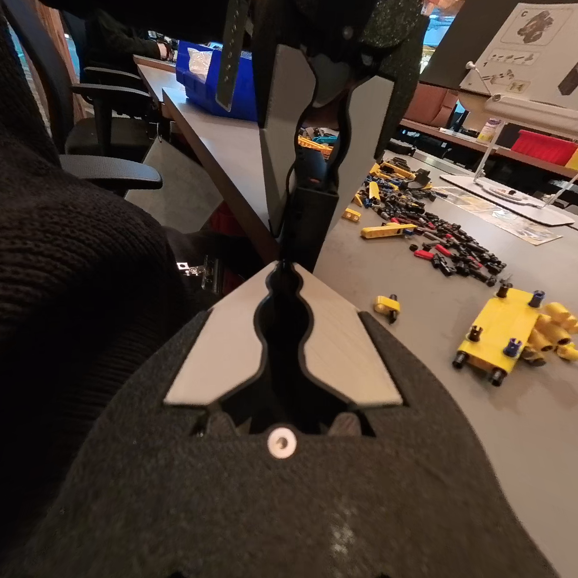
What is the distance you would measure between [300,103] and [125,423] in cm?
16.7

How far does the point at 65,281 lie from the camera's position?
0.315ft

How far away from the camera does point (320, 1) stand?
4.84 inches

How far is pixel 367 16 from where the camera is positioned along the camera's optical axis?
0.415 feet

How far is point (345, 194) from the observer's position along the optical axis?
160 mm

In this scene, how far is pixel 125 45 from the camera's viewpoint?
1.416 m

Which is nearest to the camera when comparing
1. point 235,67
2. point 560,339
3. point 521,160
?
point 560,339

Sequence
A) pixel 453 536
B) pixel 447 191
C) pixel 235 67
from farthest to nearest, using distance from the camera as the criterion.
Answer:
pixel 447 191, pixel 235 67, pixel 453 536

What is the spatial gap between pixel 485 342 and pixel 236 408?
0.141 m

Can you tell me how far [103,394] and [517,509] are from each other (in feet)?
0.567

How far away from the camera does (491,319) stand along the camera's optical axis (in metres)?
0.147

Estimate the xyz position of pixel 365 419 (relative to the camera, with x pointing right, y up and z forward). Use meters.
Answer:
(0.019, -0.033, 0.061)

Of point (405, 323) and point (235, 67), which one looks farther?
point (235, 67)

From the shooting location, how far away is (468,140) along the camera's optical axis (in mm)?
1538

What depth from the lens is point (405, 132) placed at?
7.039 feet

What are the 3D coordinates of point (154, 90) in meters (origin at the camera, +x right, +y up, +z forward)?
(-0.446, 0.658, 0.814)

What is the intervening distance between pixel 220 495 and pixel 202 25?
0.346 m

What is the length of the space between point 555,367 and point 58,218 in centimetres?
27.6

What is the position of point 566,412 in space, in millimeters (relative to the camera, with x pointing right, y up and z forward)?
(143, -64, 126)

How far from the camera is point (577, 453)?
0.110 meters

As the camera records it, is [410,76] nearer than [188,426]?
No

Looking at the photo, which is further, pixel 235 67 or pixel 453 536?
pixel 235 67

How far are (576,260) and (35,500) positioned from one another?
1.699 ft
